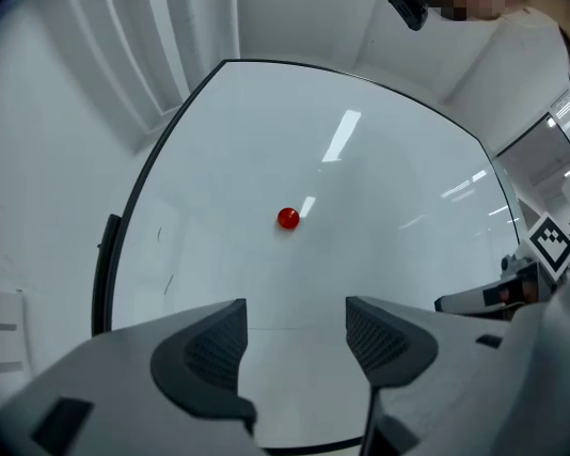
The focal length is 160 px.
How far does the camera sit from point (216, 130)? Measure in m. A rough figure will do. Point (216, 130) is at a depth of 0.28 metres.
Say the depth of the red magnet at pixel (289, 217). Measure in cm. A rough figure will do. Looking through the camera, the red magnet at pixel (289, 217) is about 22 centimetres away.
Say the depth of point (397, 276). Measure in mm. Along the camera's viewing axis, point (397, 276) is 210 millimetres out.
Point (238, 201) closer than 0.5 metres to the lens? yep
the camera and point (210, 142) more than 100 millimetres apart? yep
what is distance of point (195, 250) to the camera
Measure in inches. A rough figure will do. The range from the camera to point (195, 250) is 8 inches.
